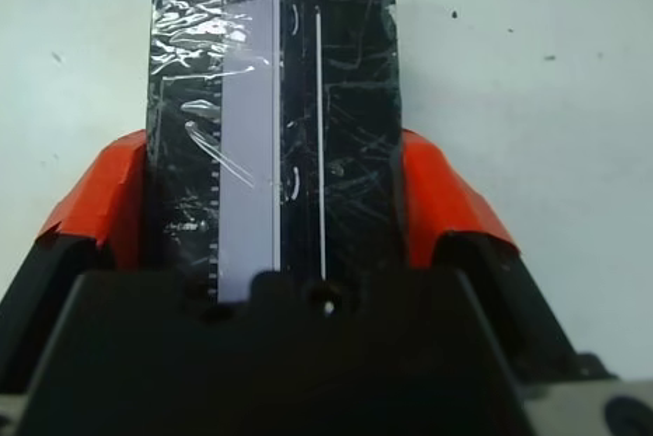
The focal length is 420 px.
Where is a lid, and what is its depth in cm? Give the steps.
Location: (273, 114)
Opposite edges: (147, 118), (399, 114)
Size in the image = √((399 - 147)² + (118 - 114)²) = 252 px
Real size ≈ 6.2 cm
Distance = focal length · real size / size in the image = 420 · 6.2 / 252 = 10.3 cm
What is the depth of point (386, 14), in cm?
10.5
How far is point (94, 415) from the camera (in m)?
0.045
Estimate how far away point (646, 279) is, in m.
0.121
